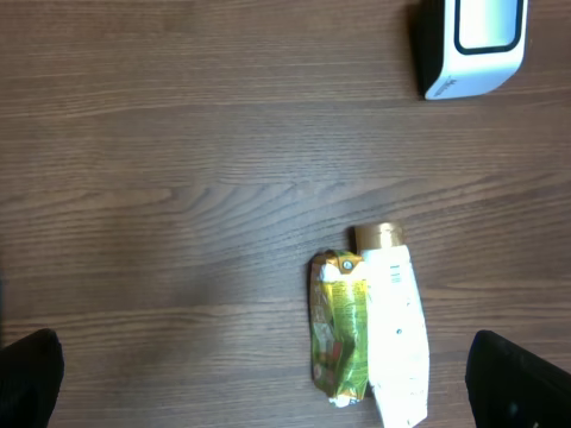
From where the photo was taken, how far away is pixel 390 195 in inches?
17.16

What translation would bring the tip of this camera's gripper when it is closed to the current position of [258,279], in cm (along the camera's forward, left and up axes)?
(30.9, 2.1, -3.5)

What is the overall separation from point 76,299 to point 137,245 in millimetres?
79

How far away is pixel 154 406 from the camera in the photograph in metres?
0.374

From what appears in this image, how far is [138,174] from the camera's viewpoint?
393 mm

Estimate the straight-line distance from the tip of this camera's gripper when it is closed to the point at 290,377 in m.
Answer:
0.333

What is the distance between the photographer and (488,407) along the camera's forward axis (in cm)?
8.7

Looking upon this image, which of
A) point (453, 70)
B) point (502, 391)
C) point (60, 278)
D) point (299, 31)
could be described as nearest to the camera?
point (502, 391)

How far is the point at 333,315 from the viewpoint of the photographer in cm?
36.8

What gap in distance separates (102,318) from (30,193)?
0.147 m

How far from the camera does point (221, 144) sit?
0.411 m

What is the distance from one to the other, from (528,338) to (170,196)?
1.390ft

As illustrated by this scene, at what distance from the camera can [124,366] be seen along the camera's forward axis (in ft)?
1.225

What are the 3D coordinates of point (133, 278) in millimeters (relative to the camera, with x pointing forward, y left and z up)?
(383, 155, -66)

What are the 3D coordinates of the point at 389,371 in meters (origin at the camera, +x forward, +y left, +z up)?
(0.382, -0.101, -0.154)

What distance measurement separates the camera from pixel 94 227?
0.381 m

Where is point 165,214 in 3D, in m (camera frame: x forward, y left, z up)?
(0.394, 0.125, -0.001)

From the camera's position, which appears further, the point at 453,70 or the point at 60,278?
the point at 453,70

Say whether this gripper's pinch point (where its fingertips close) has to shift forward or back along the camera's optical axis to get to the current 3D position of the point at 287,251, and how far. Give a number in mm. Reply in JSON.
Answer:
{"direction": "forward", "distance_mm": 316}

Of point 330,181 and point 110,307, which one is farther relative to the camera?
point 330,181

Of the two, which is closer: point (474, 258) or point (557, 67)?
point (474, 258)

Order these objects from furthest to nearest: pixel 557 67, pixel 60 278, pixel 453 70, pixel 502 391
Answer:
pixel 557 67 > pixel 453 70 > pixel 60 278 > pixel 502 391

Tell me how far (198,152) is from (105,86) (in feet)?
0.398

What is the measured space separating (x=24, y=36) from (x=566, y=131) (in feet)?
2.046

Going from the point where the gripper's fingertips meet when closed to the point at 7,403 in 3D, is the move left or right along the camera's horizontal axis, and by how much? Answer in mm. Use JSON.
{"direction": "left", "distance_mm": 47}

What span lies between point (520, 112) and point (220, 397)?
0.467 m

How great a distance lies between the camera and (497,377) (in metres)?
0.084
